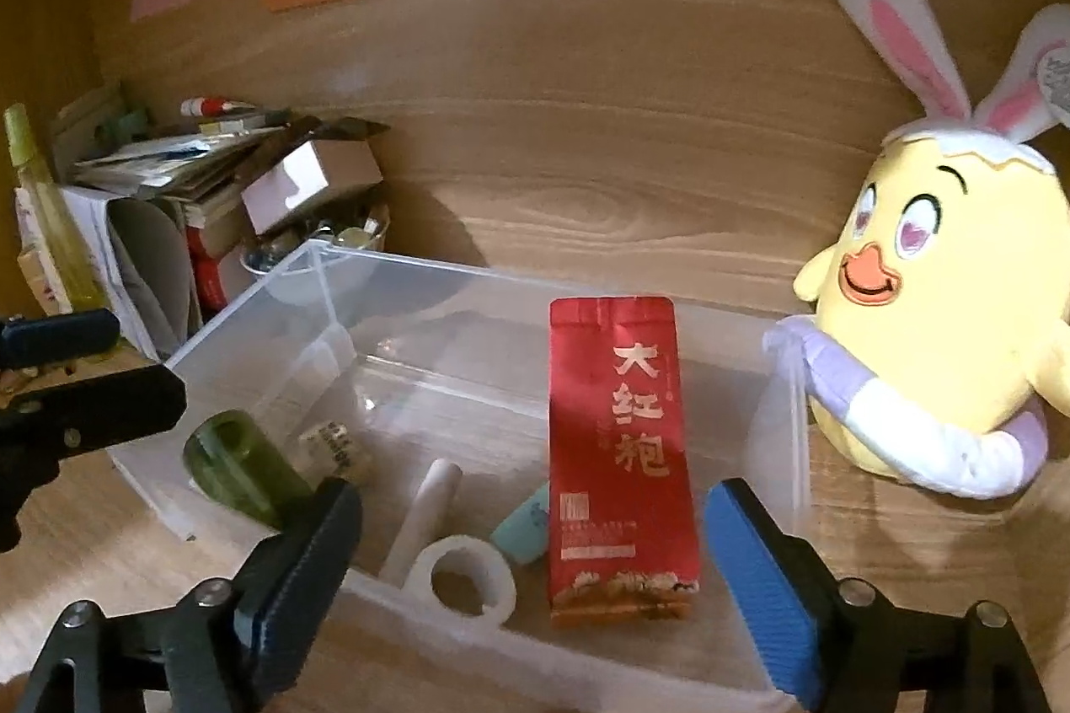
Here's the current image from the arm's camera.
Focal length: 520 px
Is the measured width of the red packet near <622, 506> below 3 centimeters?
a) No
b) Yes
a)

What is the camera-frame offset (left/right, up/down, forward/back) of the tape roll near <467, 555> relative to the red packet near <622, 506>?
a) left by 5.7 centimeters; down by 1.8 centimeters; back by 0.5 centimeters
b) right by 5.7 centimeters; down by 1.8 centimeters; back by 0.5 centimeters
a)

